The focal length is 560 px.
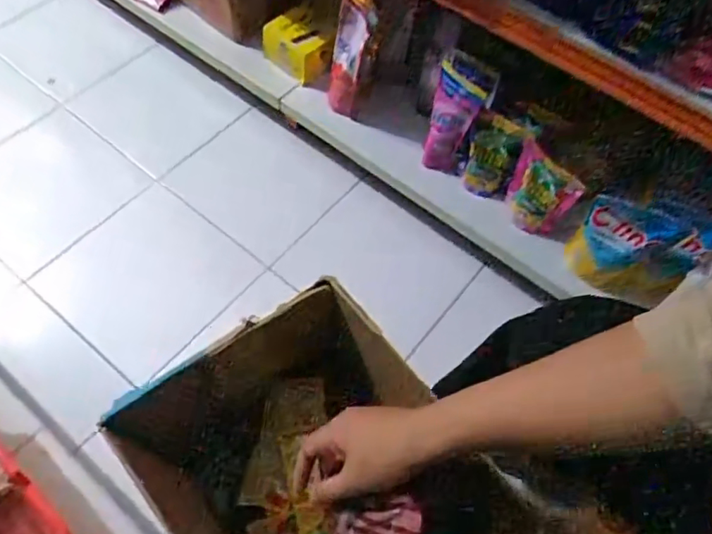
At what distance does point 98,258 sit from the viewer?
1073 mm

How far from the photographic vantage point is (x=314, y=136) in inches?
42.47

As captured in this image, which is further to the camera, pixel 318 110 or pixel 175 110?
pixel 175 110

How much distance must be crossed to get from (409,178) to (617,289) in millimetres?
393

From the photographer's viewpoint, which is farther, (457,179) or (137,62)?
(137,62)

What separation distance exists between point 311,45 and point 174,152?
2.039 ft

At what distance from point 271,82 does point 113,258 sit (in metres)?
0.46

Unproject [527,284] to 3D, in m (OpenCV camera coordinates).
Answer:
(0.280, 0.029, 0.908)

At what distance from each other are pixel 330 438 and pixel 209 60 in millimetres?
999

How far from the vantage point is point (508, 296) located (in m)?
0.95

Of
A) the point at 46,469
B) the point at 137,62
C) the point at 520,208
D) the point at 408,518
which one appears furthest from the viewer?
the point at 137,62

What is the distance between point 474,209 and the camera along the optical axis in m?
1.00

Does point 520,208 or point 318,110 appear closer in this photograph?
point 520,208

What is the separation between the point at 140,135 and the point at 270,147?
571 mm

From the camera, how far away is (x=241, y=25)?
116.5 cm

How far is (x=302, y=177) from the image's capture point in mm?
1092

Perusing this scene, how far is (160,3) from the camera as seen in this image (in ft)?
3.91

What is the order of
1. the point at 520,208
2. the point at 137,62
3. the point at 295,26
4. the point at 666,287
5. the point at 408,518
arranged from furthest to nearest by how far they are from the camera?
the point at 137,62
the point at 295,26
the point at 520,208
the point at 666,287
the point at 408,518

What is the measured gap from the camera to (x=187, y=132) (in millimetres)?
1441

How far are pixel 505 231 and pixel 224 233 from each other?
0.54 meters

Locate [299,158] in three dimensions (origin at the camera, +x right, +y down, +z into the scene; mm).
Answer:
(-109, -211, 1088)

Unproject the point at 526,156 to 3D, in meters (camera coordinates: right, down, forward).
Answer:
(0.273, -0.177, 0.892)

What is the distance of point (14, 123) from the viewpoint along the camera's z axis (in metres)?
1.52
